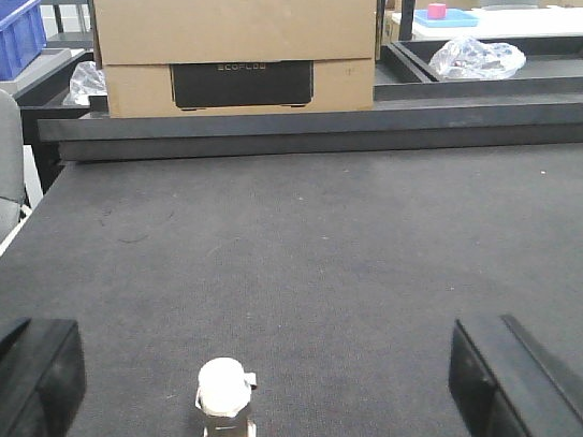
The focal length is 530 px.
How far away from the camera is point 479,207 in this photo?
0.776 metres

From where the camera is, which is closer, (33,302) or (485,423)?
(485,423)

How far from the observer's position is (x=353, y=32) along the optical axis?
34.04 inches

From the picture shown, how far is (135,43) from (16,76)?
0.746 metres

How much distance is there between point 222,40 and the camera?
2.767 feet

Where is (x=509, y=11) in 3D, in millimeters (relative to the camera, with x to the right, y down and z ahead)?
(936, -894, 2317)

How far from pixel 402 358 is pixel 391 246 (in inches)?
7.60

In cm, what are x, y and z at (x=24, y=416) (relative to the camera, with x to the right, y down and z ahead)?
(-4.2, 3.1, 8.3)

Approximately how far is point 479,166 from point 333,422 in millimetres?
572

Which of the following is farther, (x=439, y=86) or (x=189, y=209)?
(x=439, y=86)

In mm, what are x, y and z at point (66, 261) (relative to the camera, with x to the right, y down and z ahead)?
(-284, 54, 658)

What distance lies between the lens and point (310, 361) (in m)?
0.518

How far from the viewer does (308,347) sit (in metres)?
0.534

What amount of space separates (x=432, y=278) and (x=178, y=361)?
12.02 inches

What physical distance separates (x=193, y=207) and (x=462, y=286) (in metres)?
0.382

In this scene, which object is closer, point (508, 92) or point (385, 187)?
point (385, 187)

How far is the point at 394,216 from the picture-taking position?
754mm

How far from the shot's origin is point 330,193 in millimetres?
811

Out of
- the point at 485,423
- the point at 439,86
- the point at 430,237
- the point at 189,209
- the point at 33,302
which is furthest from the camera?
the point at 439,86

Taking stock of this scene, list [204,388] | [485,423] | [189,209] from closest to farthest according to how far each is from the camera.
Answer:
[485,423], [204,388], [189,209]

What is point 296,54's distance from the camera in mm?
867

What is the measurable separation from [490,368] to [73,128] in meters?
0.883

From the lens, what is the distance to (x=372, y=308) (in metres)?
0.586
